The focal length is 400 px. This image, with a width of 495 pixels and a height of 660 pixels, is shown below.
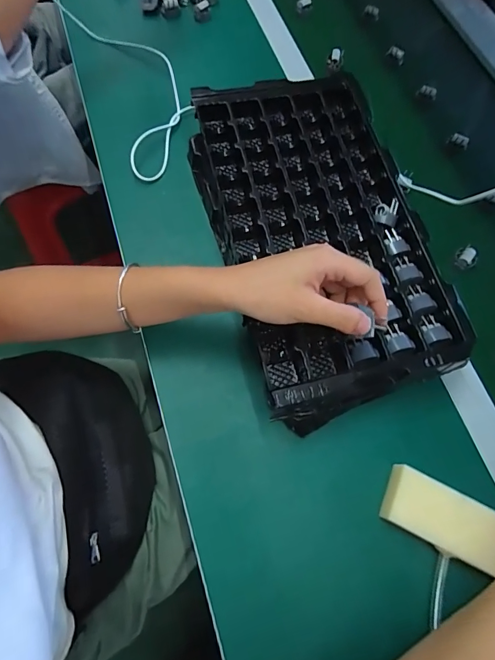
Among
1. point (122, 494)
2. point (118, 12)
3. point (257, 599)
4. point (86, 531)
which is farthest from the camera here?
point (118, 12)

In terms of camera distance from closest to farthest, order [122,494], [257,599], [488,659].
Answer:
[488,659] → [257,599] → [122,494]

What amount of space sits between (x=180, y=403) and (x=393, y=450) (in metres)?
0.217

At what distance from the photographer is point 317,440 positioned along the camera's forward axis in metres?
0.422

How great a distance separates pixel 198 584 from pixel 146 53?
1.118 m

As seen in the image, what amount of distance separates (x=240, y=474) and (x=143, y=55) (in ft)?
1.895

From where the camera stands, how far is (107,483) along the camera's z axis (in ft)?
1.479

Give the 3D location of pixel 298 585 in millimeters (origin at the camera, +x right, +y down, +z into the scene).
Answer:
(45, 219, 388)

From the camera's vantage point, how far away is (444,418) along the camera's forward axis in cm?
42.5

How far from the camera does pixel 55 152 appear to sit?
0.656 m

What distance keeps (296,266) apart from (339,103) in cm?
28.1

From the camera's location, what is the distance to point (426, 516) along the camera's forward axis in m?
0.391

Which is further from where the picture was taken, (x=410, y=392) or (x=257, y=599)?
(x=410, y=392)

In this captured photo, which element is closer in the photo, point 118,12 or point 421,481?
point 421,481

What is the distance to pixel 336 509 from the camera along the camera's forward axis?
410 mm

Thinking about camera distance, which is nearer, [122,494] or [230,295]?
[230,295]

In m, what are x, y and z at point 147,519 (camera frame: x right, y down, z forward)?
(-0.112, 0.207, 0.483)

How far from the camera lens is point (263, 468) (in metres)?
0.413

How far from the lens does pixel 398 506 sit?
0.393m

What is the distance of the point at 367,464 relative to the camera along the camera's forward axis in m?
0.419

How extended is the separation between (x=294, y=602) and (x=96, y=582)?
7.53 inches

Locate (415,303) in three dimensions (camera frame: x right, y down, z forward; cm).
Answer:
(16.3, -2.9, 39.3)

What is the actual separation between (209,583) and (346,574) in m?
0.123
